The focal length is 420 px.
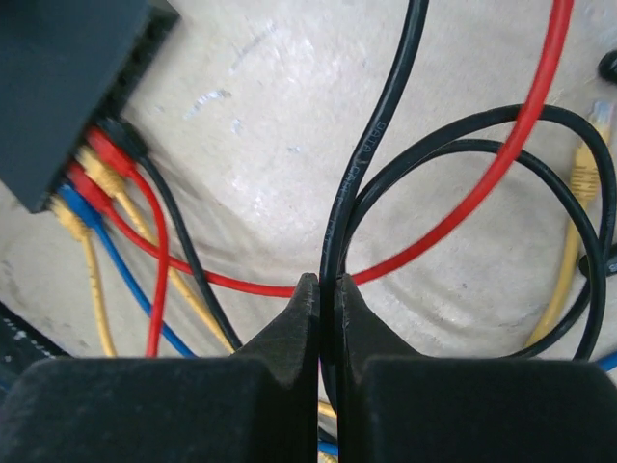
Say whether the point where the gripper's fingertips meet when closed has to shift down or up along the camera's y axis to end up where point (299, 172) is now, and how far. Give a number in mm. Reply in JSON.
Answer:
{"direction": "up", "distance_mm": 61}

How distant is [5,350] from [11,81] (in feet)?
0.743

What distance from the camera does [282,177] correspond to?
23.9 centimetres

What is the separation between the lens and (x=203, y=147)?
9.92 inches

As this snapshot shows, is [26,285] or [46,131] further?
[26,285]

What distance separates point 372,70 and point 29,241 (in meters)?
0.283

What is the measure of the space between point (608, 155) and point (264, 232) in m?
0.176

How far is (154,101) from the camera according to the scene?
0.257m

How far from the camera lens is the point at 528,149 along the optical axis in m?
0.191

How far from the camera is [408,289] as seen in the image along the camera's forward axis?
0.229 metres

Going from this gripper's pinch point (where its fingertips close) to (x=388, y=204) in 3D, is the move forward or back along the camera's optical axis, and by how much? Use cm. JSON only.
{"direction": "forward", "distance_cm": 7.3}

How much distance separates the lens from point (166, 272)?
0.261 metres

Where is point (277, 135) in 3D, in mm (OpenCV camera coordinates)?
(-17, -53, 234)

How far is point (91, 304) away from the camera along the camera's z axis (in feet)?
1.042

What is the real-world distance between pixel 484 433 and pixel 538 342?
0.673ft

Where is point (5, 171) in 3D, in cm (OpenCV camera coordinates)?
(-19.5, -3.9, 27.9)

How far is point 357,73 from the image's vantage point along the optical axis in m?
0.212

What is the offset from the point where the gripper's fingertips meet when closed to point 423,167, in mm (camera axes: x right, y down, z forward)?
(52, -61, 63)

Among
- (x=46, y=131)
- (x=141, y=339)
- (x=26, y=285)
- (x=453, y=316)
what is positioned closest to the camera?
(x=453, y=316)

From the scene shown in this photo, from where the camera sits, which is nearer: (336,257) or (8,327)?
(336,257)

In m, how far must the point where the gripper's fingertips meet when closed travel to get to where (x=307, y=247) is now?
0.099

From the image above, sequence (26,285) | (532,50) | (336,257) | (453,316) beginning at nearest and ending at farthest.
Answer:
(336,257) < (532,50) < (453,316) < (26,285)

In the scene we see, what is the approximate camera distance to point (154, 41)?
238 millimetres

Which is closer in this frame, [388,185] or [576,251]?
[388,185]

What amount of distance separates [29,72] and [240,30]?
131 mm

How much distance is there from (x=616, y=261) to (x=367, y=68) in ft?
0.485

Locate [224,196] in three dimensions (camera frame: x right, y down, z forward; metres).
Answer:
(-0.050, -0.021, 0.256)
